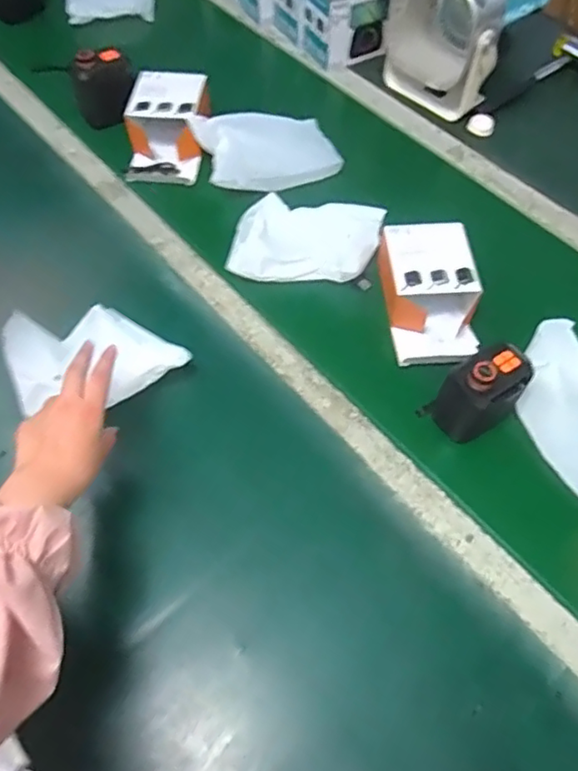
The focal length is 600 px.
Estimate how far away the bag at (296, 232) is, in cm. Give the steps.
Opposite edges: (234, 232), (375, 251)
Actual span ≈ 18.5 cm
Span in the image = √((375 − 234)² + (251 − 232)²) = 142 px
Distance = focal length × actual span / span in the image = 600 × 18.5 / 142 = 78.2 cm
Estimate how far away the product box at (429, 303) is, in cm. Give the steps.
Opposite edges: (429, 223), (429, 364)
Actual span ≈ 17.0 cm
Span in the image = 364 − 223 = 141 px
Distance = focal length × actual span / span in the image = 600 × 17.0 / 141 = 72.3 cm
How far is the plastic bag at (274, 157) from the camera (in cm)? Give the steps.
Opposite edges: (202, 149), (336, 149)
Actual span ≈ 18.9 cm
Span in the image = 336 − 202 = 134 px
Distance = focal length × actual span / span in the image = 600 × 18.9 / 134 = 84.6 cm
